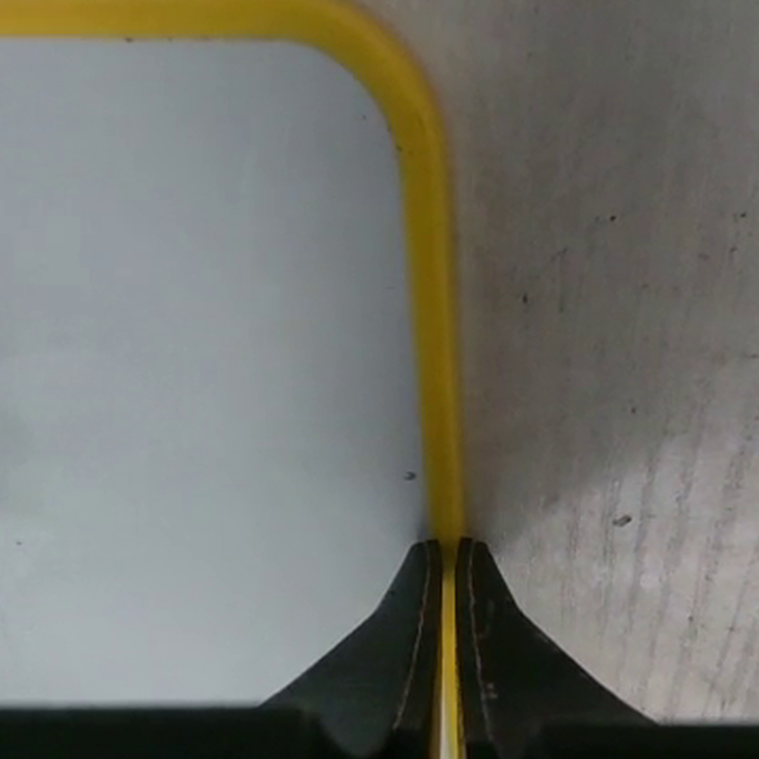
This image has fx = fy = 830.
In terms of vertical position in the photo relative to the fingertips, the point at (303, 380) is further up.
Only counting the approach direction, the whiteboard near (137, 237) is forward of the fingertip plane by 2.8 centimeters.
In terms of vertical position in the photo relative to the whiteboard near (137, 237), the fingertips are further down.
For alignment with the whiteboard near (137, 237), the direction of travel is left.
